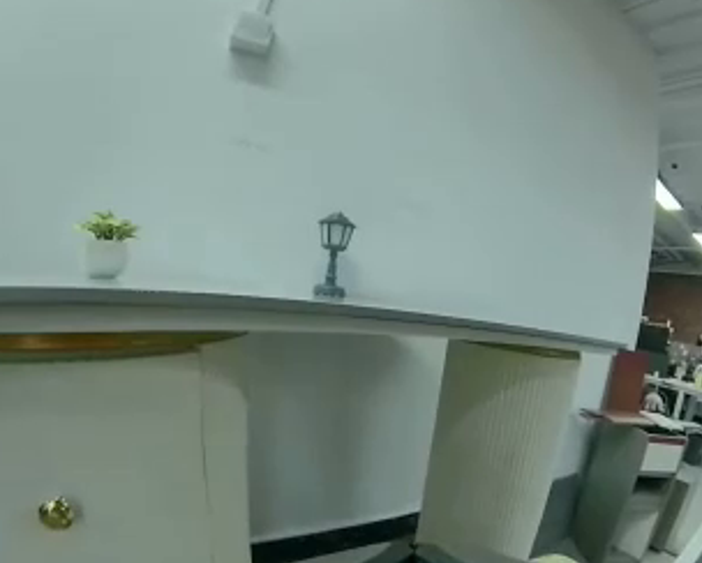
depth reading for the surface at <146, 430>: 10.1 inches.
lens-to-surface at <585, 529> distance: 43.4 inches.
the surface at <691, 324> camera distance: 150.8 inches.
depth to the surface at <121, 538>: 8.9 inches.
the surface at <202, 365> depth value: 12.0 inches.
